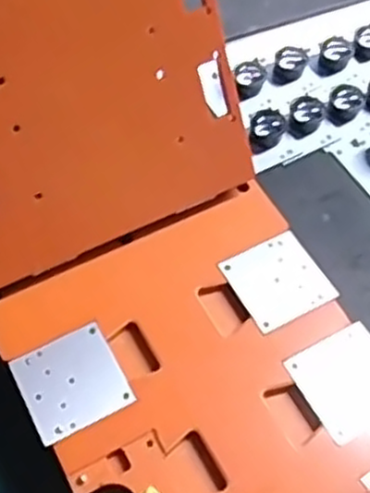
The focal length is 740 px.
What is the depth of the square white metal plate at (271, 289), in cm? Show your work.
Endpoints: (239, 300), (314, 261)
True span ~ 4.5 cm
Span in pixels = sqrt((314 - 239)**2 + (300 - 261)**2) = 85 px
Depth = focal length * true span / span in pixels = 740 * 4.5 / 85 = 39.2 cm
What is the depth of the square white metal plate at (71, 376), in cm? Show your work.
Endpoints: (25, 406), (117, 361)
True span ~ 4.9 cm
Span in pixels = sqrt((117 - 25)**2 + (406 - 361)**2) = 102 px
Depth = focal length * true span / span in pixels = 740 * 4.9 / 102 = 35.5 cm
